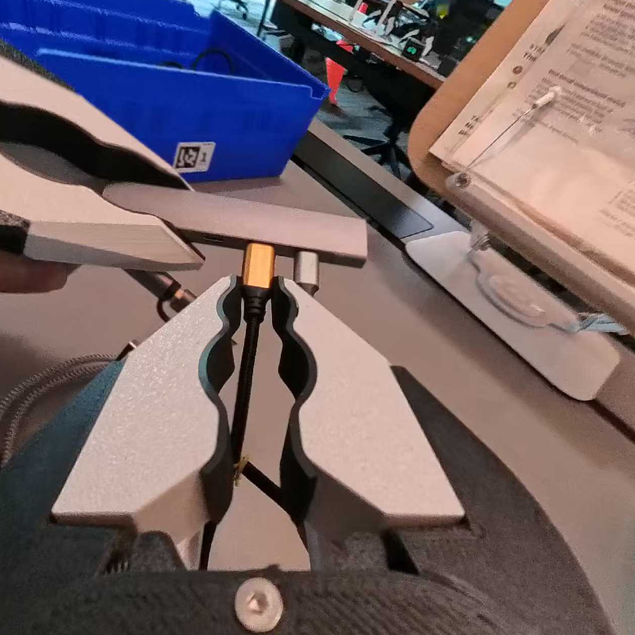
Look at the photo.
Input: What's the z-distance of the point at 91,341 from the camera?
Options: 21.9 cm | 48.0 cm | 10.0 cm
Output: 21.9 cm
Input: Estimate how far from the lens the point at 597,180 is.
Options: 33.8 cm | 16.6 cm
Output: 33.8 cm
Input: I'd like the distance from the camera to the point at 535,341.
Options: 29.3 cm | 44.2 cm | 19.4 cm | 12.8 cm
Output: 44.2 cm
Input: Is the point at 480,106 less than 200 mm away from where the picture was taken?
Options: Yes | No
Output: No
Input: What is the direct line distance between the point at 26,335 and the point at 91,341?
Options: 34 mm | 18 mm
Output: 34 mm
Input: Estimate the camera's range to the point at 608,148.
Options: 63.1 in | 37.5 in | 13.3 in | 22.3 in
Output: 13.3 in
